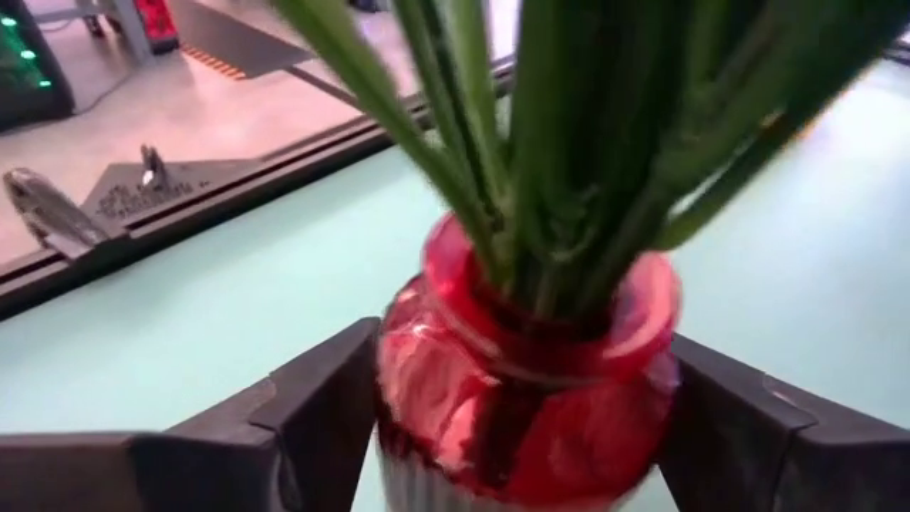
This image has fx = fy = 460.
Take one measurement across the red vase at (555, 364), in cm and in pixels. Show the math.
Real size ≈ 5.2 cm
Opposite edges: (378, 364), (676, 364)
Apparent size = 676 - 378 = 298 px
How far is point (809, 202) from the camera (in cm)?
31.3
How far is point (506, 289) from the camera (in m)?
0.071
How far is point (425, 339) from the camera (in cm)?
7.8
